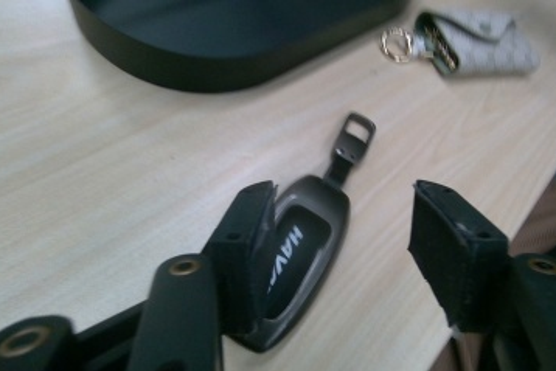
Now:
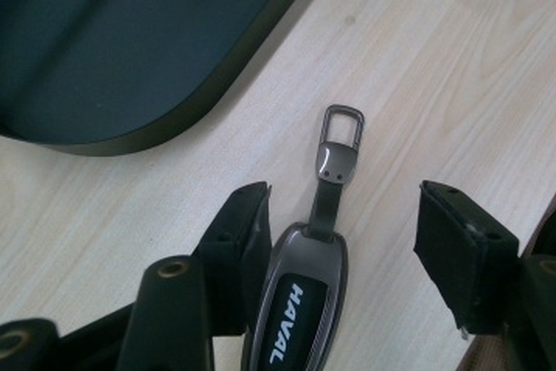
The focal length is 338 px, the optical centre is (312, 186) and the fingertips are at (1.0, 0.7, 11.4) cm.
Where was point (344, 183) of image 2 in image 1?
[353, 165]
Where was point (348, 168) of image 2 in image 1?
[360, 154]
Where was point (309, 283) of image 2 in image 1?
[312, 225]
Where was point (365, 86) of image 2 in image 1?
[378, 112]
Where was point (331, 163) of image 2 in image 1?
[347, 146]
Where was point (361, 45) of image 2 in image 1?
[378, 88]
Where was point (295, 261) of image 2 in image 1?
[305, 200]
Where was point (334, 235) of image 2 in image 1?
[341, 192]
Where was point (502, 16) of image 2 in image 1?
[477, 106]
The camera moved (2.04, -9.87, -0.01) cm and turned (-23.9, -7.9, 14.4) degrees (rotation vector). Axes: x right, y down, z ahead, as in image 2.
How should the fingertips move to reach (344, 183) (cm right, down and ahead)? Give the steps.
In image 1: (353, 165)
Lens distortion: small
With the camera's turn undone = (353, 165) rotated by (23.9, 7.9, -14.4) degrees = (383, -10)
Parallax in y = -10 − 183 = -193 px
Pixels from centre = -10 − 186 = -196 px
Depth = (focal length × move down − pixels from centre × move ahead) / parallax = (338 × (-9.87) − (-196) × (-0.01)) / (-193) = (-3336.06 − 1.96) / (-193) = -3338.02 / (-193) = 17.3 cm
Right of the camera = (x − centre x) × depth / focal length = (344 − 312) × 17.3 / 338 = 1.6 cm
Down from the camera = (y − centre y) × depth / focal length = (183 − 186) × 17.3 / 338 = -0.2 cm
From the fingertips = (right, down, depth) − fingertips = (1.6, -0.2, 17.3) − (1.0, 0.7, 11.4) = (0.6, -0.9, 5.9) cm
Between the fingers? no
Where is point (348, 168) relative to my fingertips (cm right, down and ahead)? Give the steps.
In image 1: (360, 154)
Lens distortion: small
With the camera's turn undone = (360, 154) rotated by (23.9, 7.9, -14.4) degrees = (389, -27)
Parallax in y = -27 − 168 = -195 px
Pixels from centre = -27 − 186 = -213 px
Depth = (focal length × move down − pixels from centre × move ahead) / parallax = (338 × (-9.87) − (-213) × (-0.01)) / (-195) = (-3336.06 − 2.13) / (-195) = -3338.19 / (-195) = 17.1 cm
Right of the camera = (x − centre x) × depth / focal length = (348 − 312) × 17.1 / 338 = 1.8 cm
Down from the camera = (y − centre y) × depth / focal length = (168 − 186) × 17.1 / 338 = -0.9 cm
From the fingertips = (right, down, depth) − fingertips = (1.8, -0.9, 17.1) − (1.0, 0.7, 11.4) = (0.8, -1.6, 5.7) cm
Between the fingers? no
